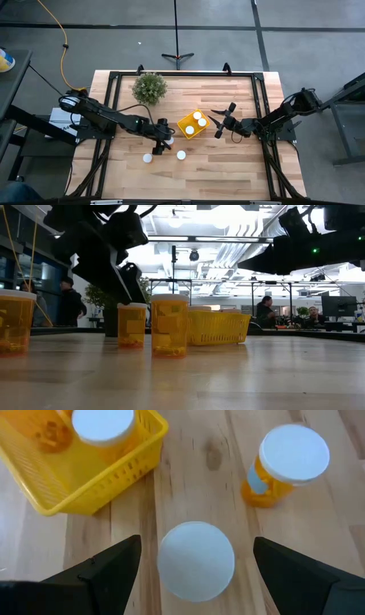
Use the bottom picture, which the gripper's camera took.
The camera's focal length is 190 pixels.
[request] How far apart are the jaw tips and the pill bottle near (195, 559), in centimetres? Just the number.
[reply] 0.8
